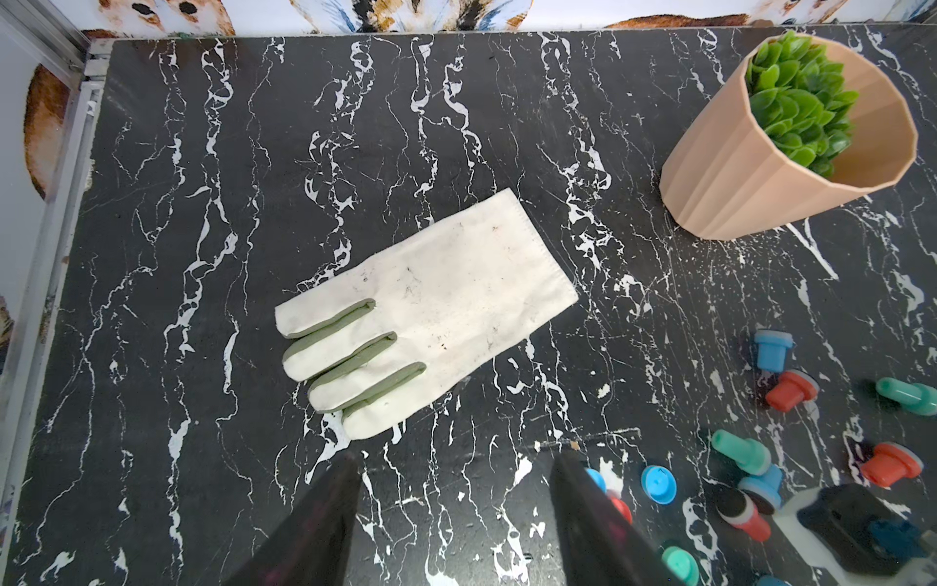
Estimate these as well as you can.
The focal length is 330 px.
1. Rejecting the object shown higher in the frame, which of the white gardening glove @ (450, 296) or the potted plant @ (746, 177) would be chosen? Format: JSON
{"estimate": "the white gardening glove"}
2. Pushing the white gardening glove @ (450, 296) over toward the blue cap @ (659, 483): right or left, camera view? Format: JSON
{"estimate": "right"}
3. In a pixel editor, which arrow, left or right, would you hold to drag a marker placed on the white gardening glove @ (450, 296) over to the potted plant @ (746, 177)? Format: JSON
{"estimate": "right"}
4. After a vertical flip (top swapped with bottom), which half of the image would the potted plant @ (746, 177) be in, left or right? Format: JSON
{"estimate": "right"}
